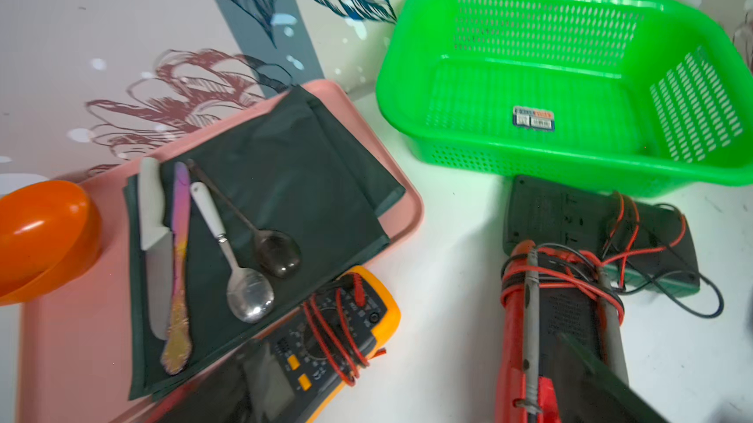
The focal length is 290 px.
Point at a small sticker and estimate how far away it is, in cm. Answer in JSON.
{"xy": [533, 118], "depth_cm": 39.9}
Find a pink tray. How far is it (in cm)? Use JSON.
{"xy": [76, 358], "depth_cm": 26.5}
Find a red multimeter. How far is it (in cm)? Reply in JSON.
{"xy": [508, 358], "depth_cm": 20.2}
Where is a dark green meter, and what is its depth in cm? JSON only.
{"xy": [563, 217], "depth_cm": 29.8}
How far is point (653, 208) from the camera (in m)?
0.298
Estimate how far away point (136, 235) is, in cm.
31.3
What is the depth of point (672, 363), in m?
0.259
